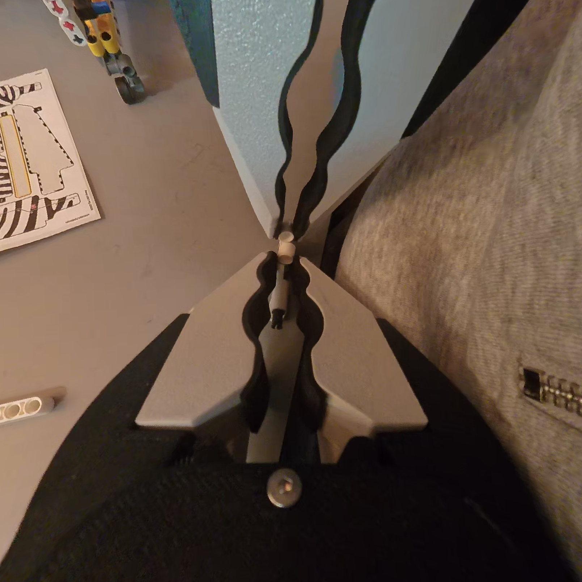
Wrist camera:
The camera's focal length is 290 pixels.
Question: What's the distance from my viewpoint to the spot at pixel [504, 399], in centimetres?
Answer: 7.6

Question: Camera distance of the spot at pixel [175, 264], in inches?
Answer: 6.2

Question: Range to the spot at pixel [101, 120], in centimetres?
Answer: 19.2

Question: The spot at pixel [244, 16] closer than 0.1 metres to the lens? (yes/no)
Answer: Yes

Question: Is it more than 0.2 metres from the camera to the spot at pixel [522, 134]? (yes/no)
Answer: No

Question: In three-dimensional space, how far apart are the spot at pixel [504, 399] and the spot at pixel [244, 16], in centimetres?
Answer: 11.6

